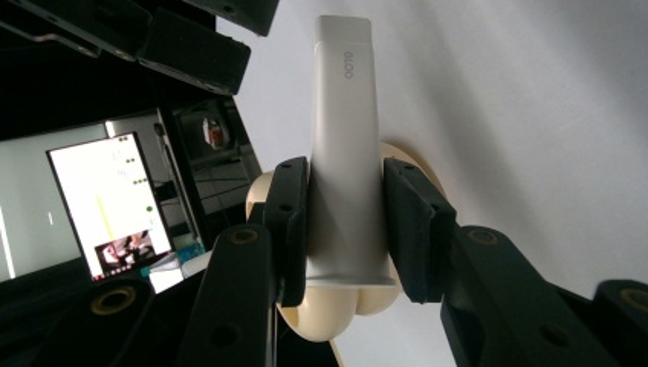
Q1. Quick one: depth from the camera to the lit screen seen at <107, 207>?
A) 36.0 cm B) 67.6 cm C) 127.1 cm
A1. C) 127.1 cm

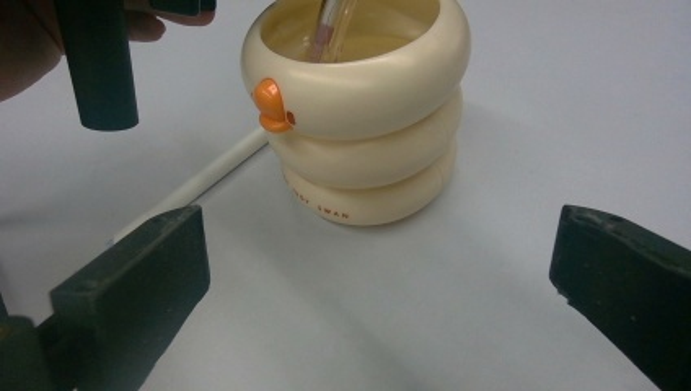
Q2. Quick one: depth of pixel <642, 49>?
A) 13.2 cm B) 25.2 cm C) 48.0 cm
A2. B) 25.2 cm

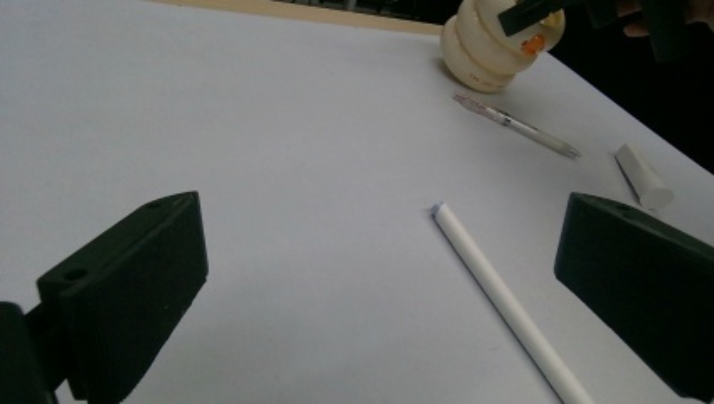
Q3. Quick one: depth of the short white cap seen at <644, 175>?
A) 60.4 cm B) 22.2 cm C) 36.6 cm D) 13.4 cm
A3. C) 36.6 cm

